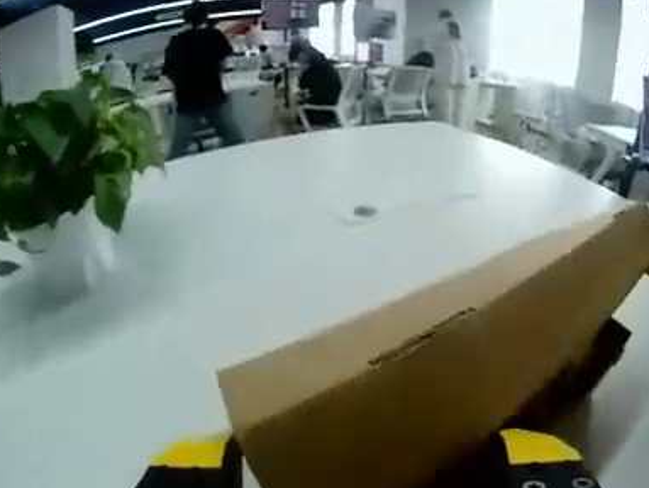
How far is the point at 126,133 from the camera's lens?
1.486 feet

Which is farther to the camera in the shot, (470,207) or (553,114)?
(553,114)

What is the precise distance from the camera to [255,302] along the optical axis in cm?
41.6

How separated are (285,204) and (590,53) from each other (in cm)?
513.3

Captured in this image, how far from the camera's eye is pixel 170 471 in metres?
0.08

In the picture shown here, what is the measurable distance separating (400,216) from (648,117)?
2.693ft

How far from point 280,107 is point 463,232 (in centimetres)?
285.8

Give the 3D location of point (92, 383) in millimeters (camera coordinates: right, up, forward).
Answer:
(-258, -141, 308)

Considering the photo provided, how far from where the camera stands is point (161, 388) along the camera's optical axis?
30.8cm

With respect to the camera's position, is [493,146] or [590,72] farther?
[590,72]

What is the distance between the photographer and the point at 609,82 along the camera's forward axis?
3218 mm

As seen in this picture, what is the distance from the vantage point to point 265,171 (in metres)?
0.81

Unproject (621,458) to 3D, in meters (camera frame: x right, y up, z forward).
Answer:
(0.258, -0.186, 0.191)

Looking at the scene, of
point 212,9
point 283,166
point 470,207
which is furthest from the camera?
point 212,9

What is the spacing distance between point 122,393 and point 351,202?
48.3 cm

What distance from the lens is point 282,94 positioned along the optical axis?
3167 millimetres

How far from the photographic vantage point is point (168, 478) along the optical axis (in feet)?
0.25

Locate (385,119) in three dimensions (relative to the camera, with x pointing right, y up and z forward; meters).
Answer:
(0.555, 1.198, 3.252)

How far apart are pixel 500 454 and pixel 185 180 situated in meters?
0.85

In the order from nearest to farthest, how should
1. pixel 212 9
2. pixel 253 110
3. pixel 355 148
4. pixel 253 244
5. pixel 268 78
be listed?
pixel 253 244 → pixel 355 148 → pixel 253 110 → pixel 268 78 → pixel 212 9

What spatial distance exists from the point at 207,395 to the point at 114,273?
11.78 inches

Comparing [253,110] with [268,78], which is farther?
[268,78]

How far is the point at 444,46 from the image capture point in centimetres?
303.0
